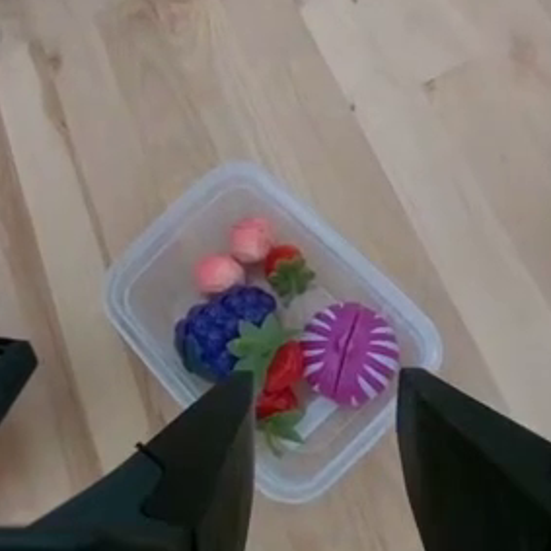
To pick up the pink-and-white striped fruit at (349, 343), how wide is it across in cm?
5.1 centimeters wide.
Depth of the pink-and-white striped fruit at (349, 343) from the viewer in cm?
The depth is 32.8 centimeters.
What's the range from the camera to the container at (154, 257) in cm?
37.0 centimeters from the camera.
